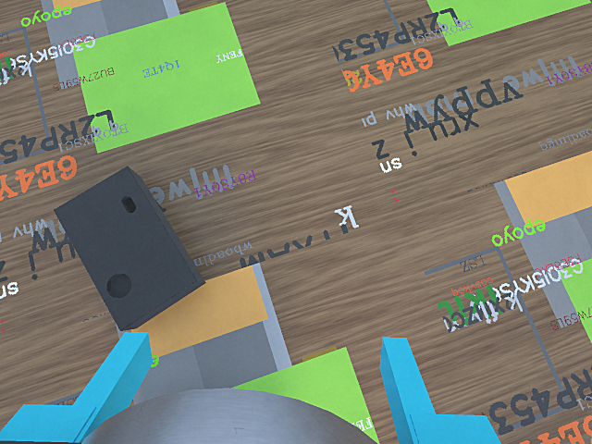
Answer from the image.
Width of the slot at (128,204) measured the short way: 0.7 centimeters
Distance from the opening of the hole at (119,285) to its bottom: 0.5 centimeters
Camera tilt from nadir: 12°
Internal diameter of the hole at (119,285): 1.6 centimeters
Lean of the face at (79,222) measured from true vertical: 90°
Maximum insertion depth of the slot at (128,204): 0.8 centimeters
